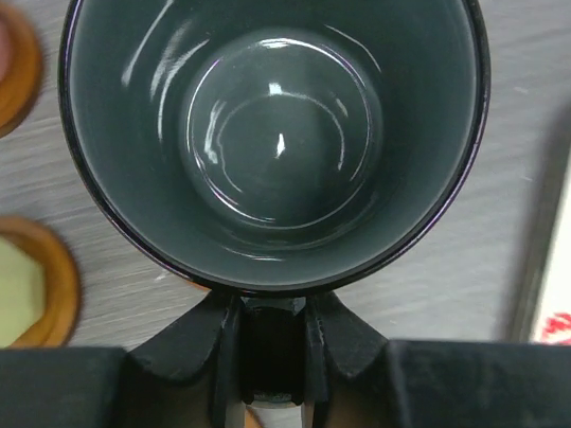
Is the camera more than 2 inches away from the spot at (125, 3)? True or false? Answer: True.
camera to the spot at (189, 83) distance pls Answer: 15.4 centimeters.
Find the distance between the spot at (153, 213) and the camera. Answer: 11.1 centimeters.
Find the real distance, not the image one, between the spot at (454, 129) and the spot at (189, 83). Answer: 9.1 centimeters.
